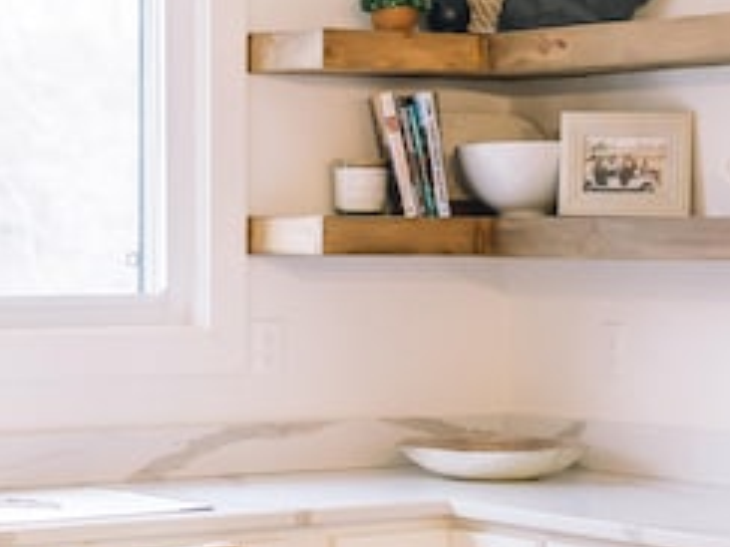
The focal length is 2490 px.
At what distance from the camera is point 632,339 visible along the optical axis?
4.95 metres

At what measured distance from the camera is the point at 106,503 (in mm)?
4373

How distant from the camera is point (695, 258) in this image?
449 cm

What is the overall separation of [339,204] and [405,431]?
508 millimetres

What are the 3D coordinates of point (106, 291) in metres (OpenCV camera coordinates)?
(-0.50, 0.03, 4.82)

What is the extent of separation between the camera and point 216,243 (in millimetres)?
4837

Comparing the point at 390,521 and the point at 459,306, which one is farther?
the point at 459,306

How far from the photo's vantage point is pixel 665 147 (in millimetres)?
4768

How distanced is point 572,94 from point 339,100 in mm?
484

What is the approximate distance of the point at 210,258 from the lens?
4829 mm

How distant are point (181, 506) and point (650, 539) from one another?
32.8 inches

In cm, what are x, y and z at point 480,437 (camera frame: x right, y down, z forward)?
(24, 34, 509)

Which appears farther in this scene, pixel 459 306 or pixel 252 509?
pixel 459 306

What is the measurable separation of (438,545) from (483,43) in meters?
1.06

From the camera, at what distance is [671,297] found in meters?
4.87

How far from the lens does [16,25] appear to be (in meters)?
4.73

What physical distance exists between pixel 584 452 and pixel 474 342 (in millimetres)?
358

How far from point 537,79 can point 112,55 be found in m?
0.90

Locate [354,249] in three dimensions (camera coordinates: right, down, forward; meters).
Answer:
(-0.02, -0.05, 4.75)

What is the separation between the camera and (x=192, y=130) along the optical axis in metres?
4.86

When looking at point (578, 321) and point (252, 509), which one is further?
point (578, 321)
